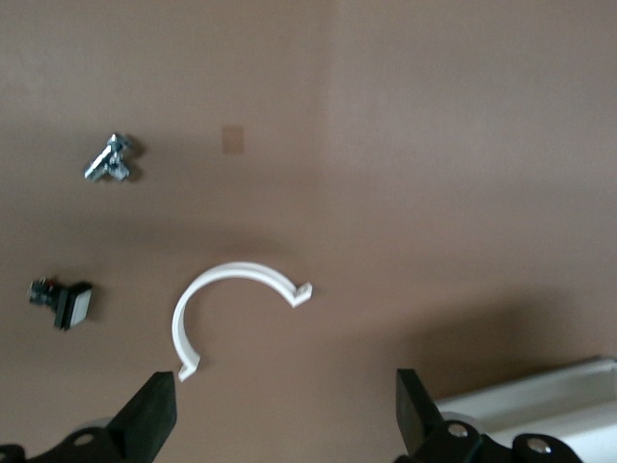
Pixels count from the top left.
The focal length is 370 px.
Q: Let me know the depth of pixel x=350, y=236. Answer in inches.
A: Around 17.5 in
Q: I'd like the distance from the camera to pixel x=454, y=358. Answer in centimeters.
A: Around 49.6 cm
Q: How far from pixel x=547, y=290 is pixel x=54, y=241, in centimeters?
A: Around 60.6 cm
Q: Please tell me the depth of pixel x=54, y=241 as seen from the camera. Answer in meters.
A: Around 0.431 m
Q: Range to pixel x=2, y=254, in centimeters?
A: Around 43.2 cm
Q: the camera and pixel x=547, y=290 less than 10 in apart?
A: Nope
